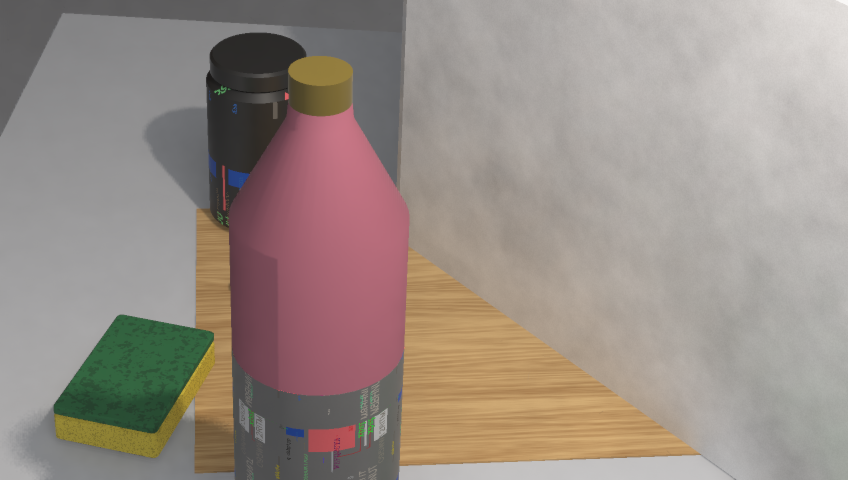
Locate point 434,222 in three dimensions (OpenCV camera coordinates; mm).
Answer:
(7, -12, 1231)

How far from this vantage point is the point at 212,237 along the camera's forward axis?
1266mm

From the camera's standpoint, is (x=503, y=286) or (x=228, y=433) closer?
(x=228, y=433)

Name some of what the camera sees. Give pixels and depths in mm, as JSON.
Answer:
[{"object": "bottle", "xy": [318, 294], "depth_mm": 837}]

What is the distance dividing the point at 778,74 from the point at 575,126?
0.174 metres

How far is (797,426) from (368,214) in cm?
31.8

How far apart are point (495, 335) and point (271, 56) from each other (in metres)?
0.247

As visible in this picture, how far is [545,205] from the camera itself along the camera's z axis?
1126 mm

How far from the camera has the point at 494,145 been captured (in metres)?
1.148

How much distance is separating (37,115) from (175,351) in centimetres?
37.4

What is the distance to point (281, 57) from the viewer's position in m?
1.220

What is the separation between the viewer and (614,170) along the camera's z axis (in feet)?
3.486

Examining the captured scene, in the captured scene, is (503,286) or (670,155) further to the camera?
(503,286)

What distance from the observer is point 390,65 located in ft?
4.929

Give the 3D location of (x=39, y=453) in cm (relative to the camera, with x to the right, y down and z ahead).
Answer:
(-23.0, 12.8, 106.3)

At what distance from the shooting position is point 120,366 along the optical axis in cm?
109.3

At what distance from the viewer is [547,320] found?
116.4cm

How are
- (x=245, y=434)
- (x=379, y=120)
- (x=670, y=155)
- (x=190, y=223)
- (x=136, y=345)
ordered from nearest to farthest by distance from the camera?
1. (x=245, y=434)
2. (x=670, y=155)
3. (x=136, y=345)
4. (x=190, y=223)
5. (x=379, y=120)
